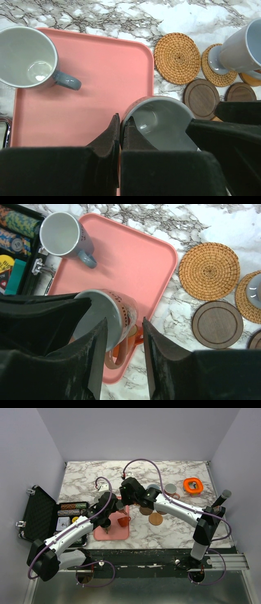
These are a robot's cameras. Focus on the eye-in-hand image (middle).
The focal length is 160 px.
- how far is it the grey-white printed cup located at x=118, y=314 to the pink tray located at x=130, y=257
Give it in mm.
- 192 mm.
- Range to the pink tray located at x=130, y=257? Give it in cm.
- 32.0 cm.
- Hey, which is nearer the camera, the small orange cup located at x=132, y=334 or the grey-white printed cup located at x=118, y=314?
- The grey-white printed cup.
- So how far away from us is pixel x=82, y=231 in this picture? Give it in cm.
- 25.6 cm.
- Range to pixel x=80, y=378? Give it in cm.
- 7.0 cm.
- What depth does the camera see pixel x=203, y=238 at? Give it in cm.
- 29.8 cm.
